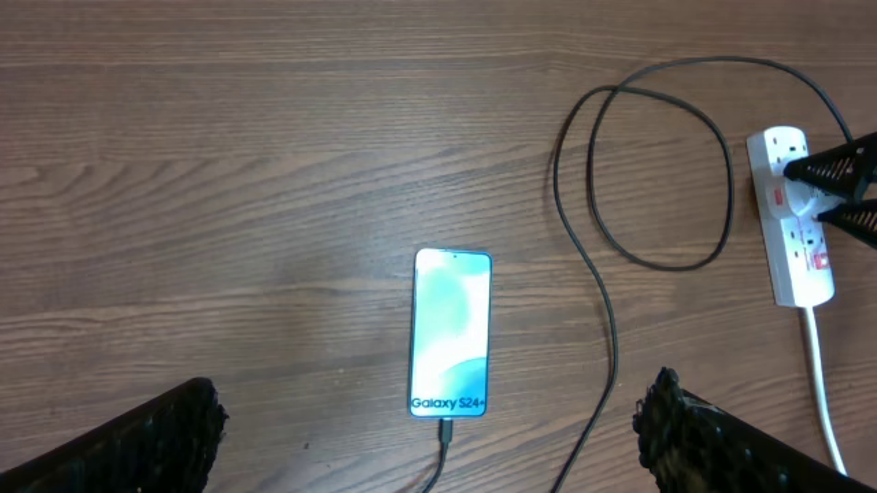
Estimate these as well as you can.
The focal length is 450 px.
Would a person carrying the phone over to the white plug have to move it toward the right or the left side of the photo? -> right
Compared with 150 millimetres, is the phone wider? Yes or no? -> no
